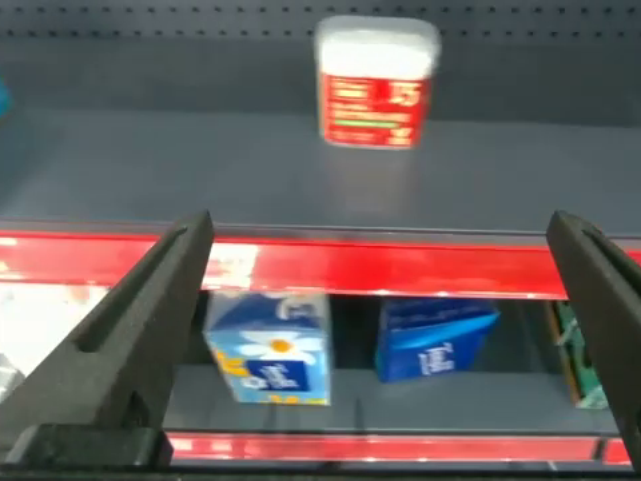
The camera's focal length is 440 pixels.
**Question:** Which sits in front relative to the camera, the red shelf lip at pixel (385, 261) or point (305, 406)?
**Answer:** the red shelf lip at pixel (385, 261)

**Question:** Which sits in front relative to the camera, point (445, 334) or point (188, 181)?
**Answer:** point (188, 181)

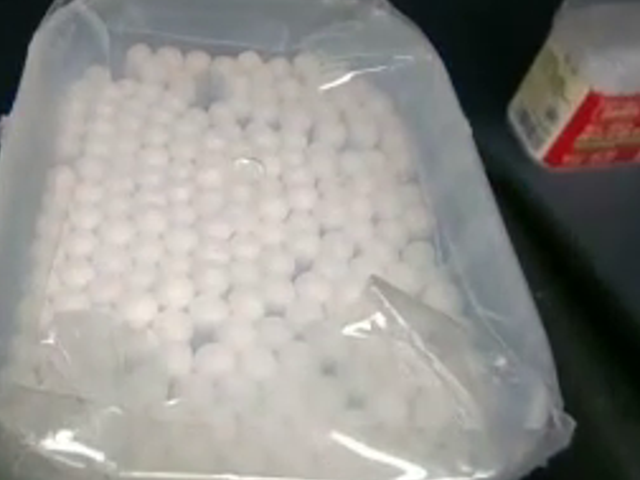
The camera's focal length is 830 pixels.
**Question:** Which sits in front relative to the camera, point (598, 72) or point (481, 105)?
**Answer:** point (598, 72)

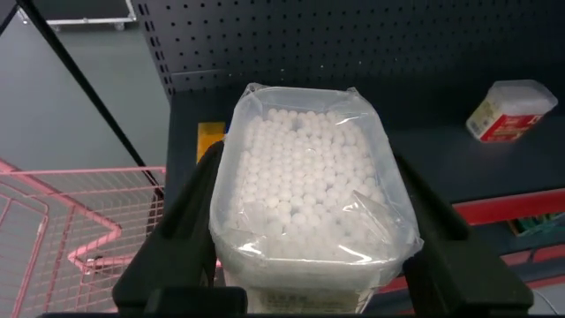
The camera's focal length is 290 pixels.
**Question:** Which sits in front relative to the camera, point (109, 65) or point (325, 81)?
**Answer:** point (325, 81)

